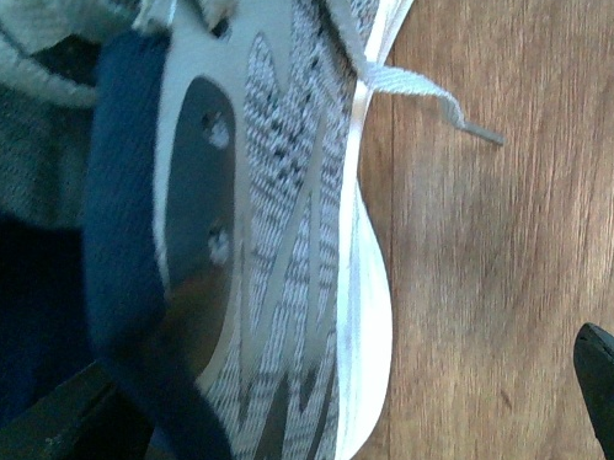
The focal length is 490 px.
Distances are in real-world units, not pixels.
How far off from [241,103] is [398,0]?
0.071 meters

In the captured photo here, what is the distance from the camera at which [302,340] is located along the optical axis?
0.093 meters

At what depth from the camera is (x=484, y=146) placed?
5.49 inches

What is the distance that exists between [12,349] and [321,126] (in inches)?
2.74

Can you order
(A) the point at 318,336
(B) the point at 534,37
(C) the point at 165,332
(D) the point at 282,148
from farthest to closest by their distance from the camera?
(B) the point at 534,37
(A) the point at 318,336
(D) the point at 282,148
(C) the point at 165,332

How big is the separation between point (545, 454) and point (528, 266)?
0.207 ft

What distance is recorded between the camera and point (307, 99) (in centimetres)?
8.2

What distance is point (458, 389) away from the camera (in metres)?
0.157

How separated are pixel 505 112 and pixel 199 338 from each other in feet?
0.363

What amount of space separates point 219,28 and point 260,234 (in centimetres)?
2.9

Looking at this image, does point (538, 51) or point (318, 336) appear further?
point (538, 51)

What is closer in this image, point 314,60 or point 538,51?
point 314,60

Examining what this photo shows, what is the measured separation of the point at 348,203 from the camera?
11.0 centimetres

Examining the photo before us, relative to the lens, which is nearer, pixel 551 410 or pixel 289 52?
pixel 289 52

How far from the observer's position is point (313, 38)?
0.080 metres

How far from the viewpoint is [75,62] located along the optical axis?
7.0 cm

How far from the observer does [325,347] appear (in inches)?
4.03

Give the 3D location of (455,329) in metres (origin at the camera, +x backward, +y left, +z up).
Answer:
(-0.153, -0.047, -0.031)

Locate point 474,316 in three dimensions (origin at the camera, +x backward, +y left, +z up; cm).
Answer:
(-15.1, -5.2, -2.7)

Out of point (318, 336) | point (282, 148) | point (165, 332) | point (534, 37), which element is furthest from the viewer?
point (534, 37)

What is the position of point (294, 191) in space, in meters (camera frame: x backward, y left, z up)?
(-0.084, 0.002, 0.007)

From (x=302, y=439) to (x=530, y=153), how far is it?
0.098 meters

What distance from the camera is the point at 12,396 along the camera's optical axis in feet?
0.303
